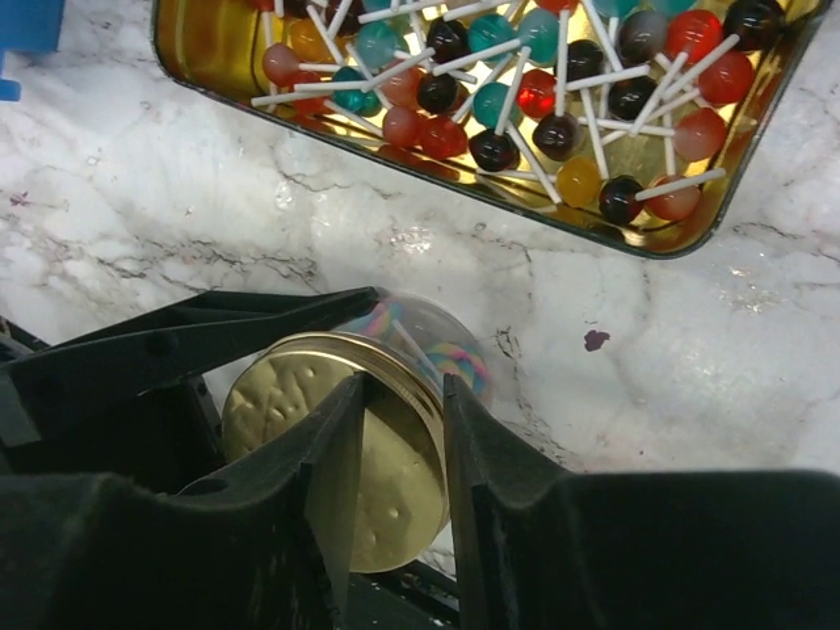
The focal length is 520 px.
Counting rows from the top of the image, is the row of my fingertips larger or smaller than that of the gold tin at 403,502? The row number is smaller for the fingertips.
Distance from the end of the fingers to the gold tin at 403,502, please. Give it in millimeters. Looks like 39 millimeters.
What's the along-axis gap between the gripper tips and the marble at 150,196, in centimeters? 11.5 centimeters ahead.
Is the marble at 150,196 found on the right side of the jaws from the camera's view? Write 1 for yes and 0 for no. 0
